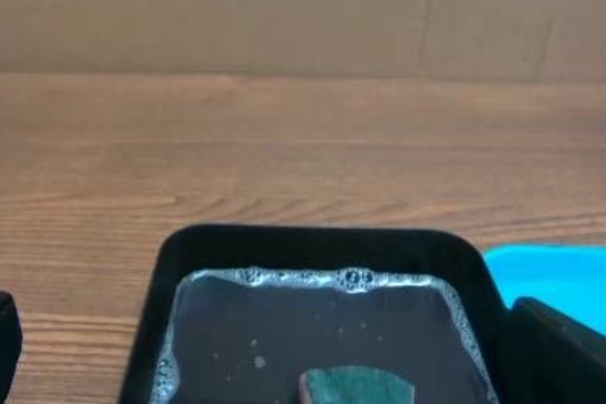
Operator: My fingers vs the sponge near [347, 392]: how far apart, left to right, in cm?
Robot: About 3.9 cm right.
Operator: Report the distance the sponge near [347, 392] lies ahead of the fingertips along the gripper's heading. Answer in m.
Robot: About 0.083 m, forward only.
